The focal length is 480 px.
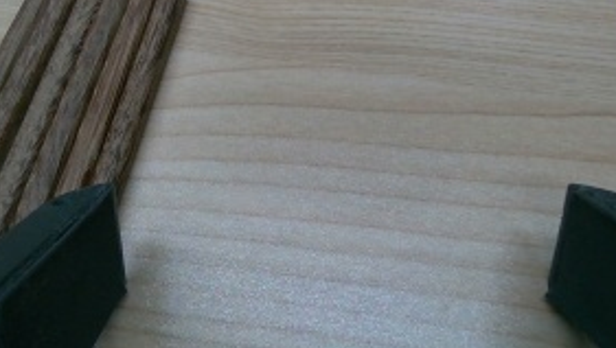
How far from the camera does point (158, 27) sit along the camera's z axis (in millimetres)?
121

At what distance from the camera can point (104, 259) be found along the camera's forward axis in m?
0.077

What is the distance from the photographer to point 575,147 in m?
0.116

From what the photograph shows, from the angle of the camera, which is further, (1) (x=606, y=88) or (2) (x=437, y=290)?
(1) (x=606, y=88)

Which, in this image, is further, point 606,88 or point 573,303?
point 606,88

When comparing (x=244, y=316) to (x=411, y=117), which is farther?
(x=411, y=117)

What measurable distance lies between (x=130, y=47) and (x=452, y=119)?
8.3cm

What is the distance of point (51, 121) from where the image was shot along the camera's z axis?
0.359 feet

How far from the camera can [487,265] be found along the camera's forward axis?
0.102m

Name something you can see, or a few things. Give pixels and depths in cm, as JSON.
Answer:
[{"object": "chopsticks", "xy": [49, 119], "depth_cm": 11.0}]

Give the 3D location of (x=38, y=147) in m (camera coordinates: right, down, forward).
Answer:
(-0.062, -0.006, 0.106)

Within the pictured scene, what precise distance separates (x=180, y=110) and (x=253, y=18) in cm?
3.6

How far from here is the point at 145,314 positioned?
0.312ft

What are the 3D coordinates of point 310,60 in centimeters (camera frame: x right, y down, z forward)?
(0.0, -3.0, 12.7)

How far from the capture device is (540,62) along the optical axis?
128mm

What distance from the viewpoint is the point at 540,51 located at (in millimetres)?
130

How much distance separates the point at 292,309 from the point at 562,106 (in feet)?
0.278

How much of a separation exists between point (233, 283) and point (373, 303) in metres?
0.029
